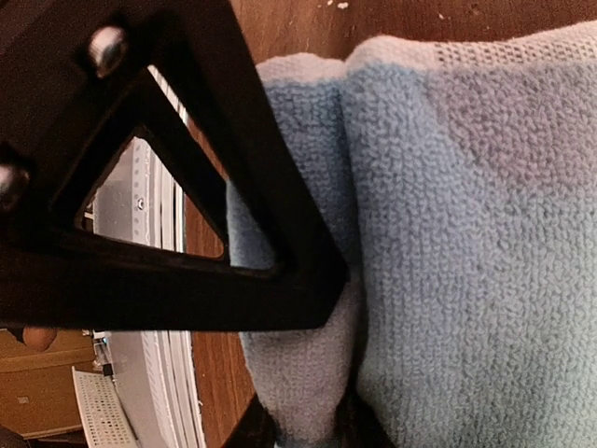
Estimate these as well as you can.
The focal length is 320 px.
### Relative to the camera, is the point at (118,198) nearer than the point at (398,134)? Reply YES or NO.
NO

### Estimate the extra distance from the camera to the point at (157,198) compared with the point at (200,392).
1.2 inches

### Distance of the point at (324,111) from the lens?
2.5 inches

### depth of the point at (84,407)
19.2 inches

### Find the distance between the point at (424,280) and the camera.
2.4 inches

